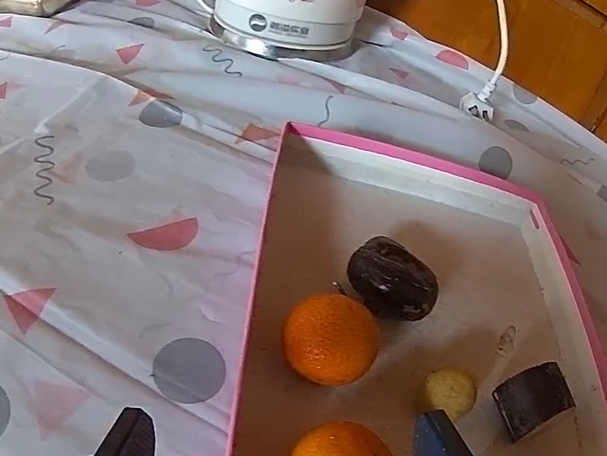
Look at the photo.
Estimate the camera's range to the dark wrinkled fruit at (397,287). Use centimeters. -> 20.5
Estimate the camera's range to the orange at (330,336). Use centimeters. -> 17.6
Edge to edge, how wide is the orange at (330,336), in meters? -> 0.038
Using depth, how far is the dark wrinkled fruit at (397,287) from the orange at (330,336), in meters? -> 0.048
